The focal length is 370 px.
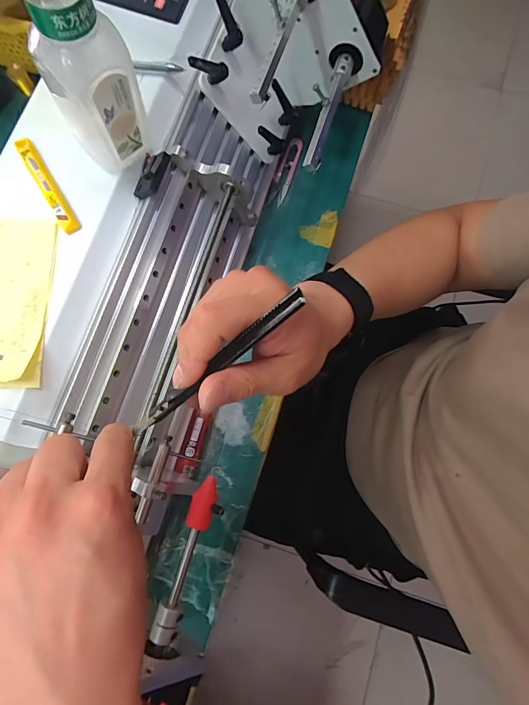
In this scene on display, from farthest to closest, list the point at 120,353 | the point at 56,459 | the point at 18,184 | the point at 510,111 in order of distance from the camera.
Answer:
1. the point at 510,111
2. the point at 18,184
3. the point at 120,353
4. the point at 56,459

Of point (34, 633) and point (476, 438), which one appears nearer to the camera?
point (34, 633)

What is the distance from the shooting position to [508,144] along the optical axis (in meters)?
1.467

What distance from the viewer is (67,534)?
0.551ft

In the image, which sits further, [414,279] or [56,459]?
[414,279]

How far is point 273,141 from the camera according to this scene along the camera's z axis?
42.9 cm

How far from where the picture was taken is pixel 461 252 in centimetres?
36.3

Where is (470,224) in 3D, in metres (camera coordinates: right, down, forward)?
(0.199, -0.124, 0.362)

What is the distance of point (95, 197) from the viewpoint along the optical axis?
34.4cm

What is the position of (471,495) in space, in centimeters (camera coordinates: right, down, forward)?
(15.5, 10.7, 28.0)

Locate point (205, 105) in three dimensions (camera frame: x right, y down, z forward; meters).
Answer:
(-0.063, -0.265, 0.402)

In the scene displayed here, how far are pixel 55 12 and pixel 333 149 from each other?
373mm

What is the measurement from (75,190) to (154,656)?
38.8cm

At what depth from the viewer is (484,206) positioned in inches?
14.38

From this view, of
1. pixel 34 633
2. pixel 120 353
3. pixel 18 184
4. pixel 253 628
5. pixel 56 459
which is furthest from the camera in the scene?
pixel 253 628

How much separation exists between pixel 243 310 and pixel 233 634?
114.5 cm

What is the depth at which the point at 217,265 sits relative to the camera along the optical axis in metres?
0.406

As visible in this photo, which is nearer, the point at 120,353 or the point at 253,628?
the point at 120,353

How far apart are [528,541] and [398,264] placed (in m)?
0.235

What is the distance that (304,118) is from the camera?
486mm

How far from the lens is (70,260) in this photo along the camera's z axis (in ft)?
1.098

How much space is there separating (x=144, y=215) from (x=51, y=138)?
0.130 meters

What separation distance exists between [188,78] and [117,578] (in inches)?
17.29
